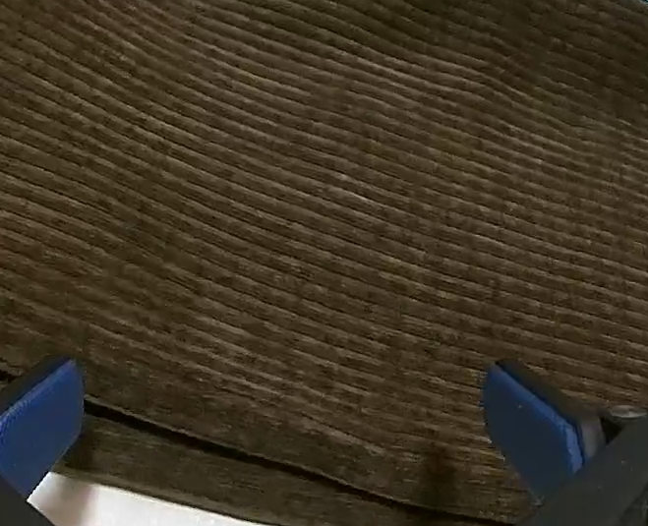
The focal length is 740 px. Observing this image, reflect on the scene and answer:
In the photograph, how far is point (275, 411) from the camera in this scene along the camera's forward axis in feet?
0.652

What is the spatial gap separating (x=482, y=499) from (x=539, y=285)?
3.14 inches

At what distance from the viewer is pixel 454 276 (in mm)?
242

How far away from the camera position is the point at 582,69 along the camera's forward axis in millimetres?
297

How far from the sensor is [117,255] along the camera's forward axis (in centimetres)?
20.4

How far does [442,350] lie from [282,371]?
0.053m

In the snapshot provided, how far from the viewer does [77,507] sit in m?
0.187

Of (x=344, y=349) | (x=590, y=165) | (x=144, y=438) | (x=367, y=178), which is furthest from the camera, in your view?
(x=590, y=165)

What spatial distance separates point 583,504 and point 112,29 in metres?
0.227

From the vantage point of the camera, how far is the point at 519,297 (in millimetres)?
244

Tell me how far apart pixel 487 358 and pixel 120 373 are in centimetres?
11.4

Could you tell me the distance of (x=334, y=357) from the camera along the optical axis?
0.216m

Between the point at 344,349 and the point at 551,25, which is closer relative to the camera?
the point at 344,349

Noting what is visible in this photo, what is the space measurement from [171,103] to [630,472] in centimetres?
19.9

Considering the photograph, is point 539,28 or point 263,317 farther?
point 539,28

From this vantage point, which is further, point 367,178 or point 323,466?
point 367,178

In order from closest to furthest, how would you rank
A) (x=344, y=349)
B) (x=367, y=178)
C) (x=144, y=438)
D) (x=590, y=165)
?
(x=144, y=438) → (x=344, y=349) → (x=367, y=178) → (x=590, y=165)

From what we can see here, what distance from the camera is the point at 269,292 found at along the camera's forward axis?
0.219 meters

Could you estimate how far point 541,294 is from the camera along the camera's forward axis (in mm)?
247

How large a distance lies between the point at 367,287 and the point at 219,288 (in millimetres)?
48

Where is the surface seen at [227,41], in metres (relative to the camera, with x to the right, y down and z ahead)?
(-0.036, -0.082, 0.263)

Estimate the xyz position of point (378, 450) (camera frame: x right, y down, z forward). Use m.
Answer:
(0.015, 0.053, 0.203)

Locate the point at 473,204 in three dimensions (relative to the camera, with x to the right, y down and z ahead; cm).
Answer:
(5.3, -2.0, 25.6)
